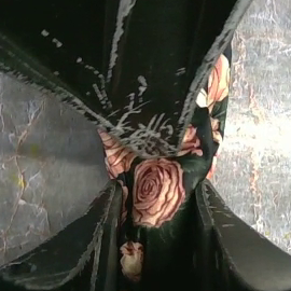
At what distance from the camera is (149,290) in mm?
124

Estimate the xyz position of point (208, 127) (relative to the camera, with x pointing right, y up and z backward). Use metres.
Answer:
(0.020, 0.006, -0.135)

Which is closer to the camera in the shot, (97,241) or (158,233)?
(97,241)

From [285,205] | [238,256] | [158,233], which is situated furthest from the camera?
[285,205]

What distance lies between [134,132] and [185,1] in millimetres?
43

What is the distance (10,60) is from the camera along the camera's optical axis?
86mm

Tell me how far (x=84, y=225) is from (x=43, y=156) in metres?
0.063

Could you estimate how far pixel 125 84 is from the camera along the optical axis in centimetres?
10.2

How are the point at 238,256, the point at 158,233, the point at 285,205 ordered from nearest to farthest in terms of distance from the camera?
the point at 238,256 → the point at 158,233 → the point at 285,205

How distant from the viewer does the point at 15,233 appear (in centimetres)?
15.5

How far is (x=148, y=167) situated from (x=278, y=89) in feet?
0.217

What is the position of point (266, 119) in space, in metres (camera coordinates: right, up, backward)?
(0.046, 0.010, -0.158)

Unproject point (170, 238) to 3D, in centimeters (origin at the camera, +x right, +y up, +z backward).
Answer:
(0.7, -2.7, -12.4)

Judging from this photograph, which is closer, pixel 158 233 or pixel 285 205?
pixel 158 233

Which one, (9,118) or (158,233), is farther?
(9,118)

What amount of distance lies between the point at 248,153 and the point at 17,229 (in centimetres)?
8.9

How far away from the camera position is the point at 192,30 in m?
0.091

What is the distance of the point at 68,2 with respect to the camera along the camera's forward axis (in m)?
0.083

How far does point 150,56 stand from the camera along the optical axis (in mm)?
96

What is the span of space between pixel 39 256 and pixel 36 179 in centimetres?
7.5

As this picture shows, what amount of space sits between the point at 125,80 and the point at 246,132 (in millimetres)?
72

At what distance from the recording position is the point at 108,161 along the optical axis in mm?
137

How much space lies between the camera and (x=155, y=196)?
0.121 metres
